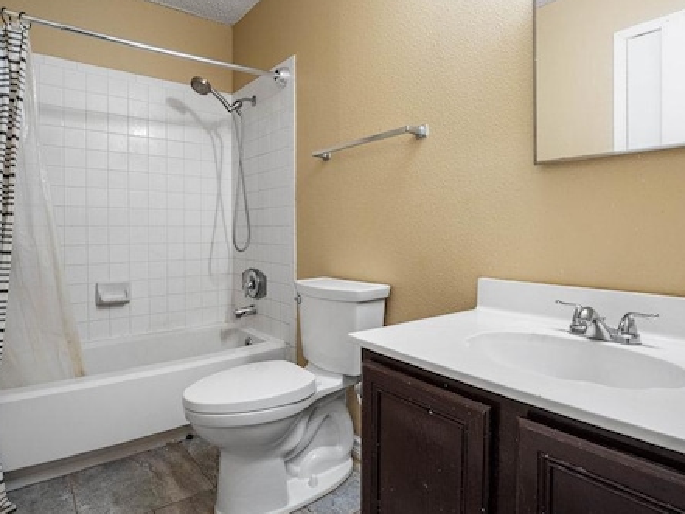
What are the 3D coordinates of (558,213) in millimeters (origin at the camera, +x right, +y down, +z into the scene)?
(599, -124, 1155)

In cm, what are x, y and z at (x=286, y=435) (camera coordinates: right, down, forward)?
(-20, 65, 157)

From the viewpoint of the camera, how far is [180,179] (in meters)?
2.63

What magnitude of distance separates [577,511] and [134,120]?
2.68 metres

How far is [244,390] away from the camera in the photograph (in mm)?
1451

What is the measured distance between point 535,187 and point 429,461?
31.3 inches

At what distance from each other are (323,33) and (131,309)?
6.14ft

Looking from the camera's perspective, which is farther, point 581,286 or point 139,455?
point 139,455

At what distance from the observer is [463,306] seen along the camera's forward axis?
1.41 meters

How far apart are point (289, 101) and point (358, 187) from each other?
0.75 metres

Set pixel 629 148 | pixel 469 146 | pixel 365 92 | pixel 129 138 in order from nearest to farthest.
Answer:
pixel 629 148 < pixel 469 146 < pixel 365 92 < pixel 129 138

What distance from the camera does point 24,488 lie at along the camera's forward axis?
1.73m

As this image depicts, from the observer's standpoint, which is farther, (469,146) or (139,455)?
(139,455)

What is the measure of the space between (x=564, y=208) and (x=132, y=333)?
2.36m

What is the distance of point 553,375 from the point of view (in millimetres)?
1029

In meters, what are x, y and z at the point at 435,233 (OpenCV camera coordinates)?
(0.33, -0.09, 1.48)

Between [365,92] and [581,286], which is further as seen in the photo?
[365,92]

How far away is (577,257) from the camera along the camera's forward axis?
113cm

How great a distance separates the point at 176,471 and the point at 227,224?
1.50m

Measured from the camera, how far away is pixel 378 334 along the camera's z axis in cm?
105

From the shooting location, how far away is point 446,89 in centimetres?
142

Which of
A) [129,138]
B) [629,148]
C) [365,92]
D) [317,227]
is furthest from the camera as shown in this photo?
[129,138]

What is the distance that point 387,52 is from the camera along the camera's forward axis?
163cm
